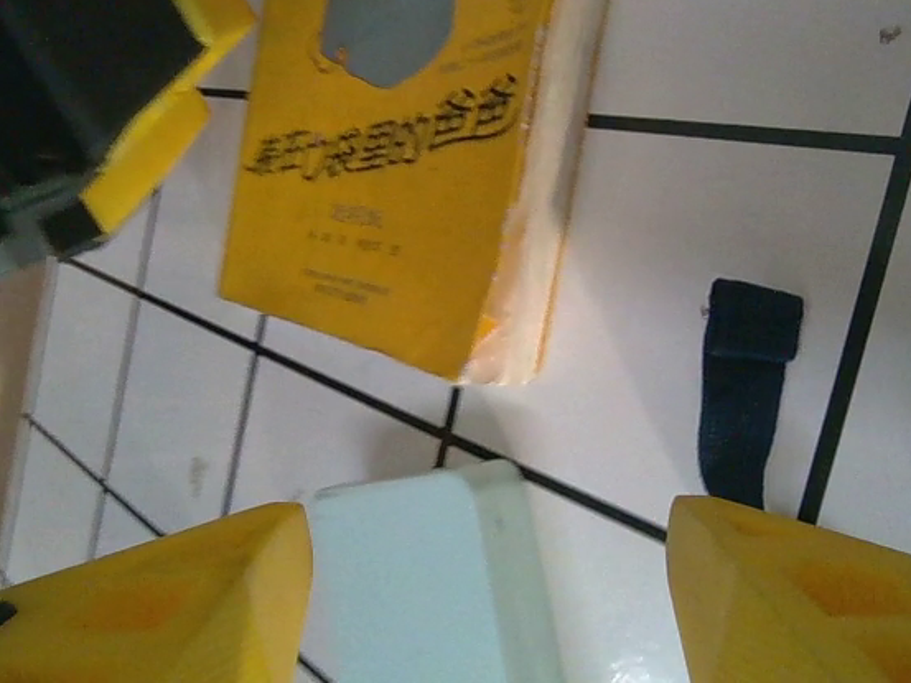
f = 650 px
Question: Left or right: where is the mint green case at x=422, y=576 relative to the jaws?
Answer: Left, as far as I can tell.

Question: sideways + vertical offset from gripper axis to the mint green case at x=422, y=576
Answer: It's 2 centimetres left and 7 centimetres down.

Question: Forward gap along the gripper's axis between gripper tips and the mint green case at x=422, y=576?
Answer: 5 centimetres more.

